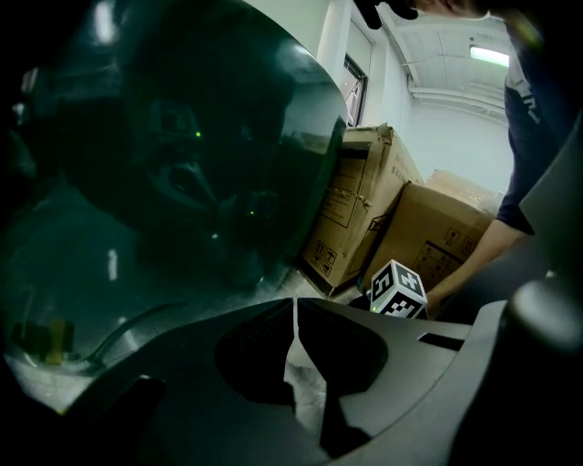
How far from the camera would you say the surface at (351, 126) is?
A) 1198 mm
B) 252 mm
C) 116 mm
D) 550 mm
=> A)
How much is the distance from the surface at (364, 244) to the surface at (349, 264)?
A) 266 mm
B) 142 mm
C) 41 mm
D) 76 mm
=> D)
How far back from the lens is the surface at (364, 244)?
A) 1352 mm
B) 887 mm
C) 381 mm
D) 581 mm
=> C)
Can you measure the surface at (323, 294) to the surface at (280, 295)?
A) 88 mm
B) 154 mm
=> B)
